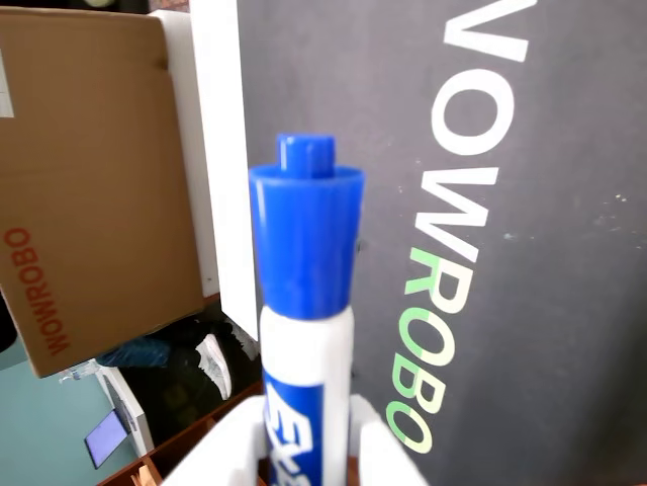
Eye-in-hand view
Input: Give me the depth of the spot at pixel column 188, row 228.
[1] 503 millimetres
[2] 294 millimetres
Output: [1] 503 millimetres
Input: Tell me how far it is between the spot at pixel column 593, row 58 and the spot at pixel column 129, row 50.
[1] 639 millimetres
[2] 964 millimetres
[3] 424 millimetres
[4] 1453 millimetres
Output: [3] 424 millimetres
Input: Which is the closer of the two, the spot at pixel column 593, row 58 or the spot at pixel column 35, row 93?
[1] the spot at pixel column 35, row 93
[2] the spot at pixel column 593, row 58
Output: [2] the spot at pixel column 593, row 58
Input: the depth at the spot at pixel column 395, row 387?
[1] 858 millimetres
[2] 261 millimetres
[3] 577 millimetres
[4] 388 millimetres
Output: [2] 261 millimetres
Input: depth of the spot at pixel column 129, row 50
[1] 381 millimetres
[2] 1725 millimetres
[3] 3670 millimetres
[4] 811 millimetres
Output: [1] 381 millimetres
